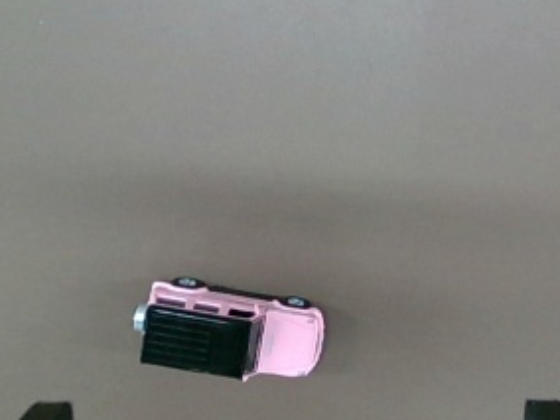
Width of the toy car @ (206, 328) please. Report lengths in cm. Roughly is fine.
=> 6 cm or so.
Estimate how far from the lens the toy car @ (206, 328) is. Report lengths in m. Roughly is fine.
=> Maybe 0.51 m.
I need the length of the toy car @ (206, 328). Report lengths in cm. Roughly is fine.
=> Approximately 13 cm.
